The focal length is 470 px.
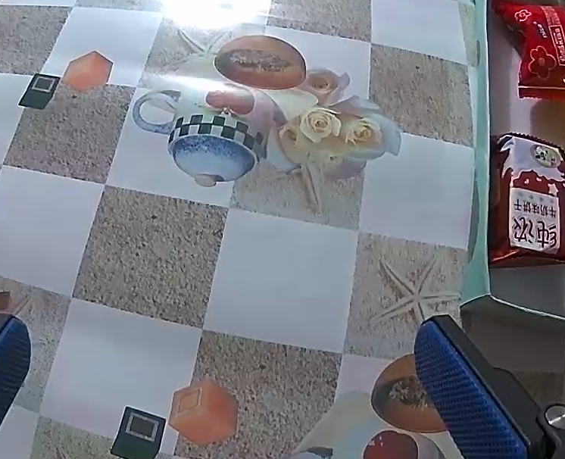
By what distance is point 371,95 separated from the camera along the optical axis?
0.850 ft

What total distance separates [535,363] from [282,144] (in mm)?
183

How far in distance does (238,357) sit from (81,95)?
6.68 inches

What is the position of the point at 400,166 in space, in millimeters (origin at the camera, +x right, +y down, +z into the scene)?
(64, -33, 245)

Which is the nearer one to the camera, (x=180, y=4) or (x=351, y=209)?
(x=351, y=209)

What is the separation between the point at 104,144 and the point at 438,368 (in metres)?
0.203

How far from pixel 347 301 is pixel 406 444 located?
0.076m

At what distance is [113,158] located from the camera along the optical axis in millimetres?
234

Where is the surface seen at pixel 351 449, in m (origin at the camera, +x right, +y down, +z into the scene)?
(0.034, 0.102, 0.198)

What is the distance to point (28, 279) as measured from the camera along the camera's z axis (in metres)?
0.209

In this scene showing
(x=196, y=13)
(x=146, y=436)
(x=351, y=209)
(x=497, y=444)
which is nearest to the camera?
(x=497, y=444)

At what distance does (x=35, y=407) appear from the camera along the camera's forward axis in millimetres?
188

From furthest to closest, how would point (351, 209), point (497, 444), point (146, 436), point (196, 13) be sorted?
point (196, 13)
point (351, 209)
point (146, 436)
point (497, 444)

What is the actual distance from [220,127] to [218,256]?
7.0 centimetres

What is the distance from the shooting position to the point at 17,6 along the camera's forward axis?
0.863ft

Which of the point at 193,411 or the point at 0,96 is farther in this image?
the point at 0,96

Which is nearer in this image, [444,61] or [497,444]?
[497,444]

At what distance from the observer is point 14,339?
0.316 ft

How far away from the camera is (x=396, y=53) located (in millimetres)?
269

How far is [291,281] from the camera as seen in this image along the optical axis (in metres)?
0.222

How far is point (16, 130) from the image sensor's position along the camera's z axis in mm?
234

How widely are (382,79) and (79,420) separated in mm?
246

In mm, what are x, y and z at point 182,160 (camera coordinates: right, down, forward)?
(-52, -36, 237)
